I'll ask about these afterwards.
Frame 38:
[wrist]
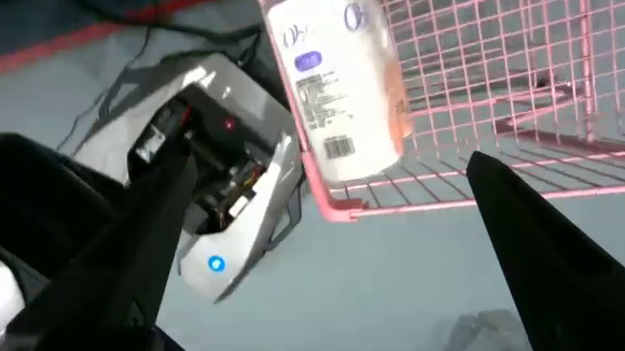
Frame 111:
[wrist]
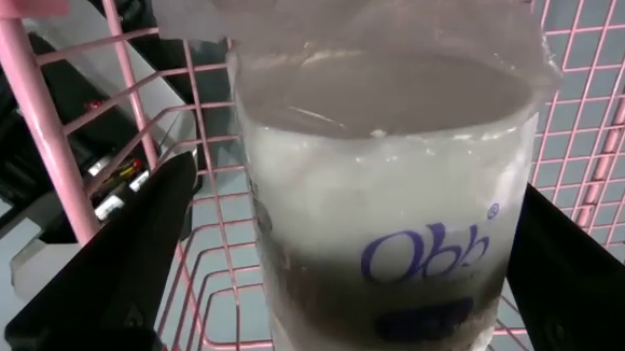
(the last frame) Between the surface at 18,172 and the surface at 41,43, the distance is 23.1 cm.
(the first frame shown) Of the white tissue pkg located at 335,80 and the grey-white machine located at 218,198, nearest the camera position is the white tissue pkg.
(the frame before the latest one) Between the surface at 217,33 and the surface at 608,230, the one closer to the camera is the surface at 217,33.
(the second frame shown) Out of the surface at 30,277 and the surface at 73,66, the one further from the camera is the surface at 30,277.
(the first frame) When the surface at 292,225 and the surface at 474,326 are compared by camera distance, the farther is the surface at 474,326.
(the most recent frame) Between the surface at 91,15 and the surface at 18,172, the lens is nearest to the surface at 91,15.
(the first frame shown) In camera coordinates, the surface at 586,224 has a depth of 105.1 cm.
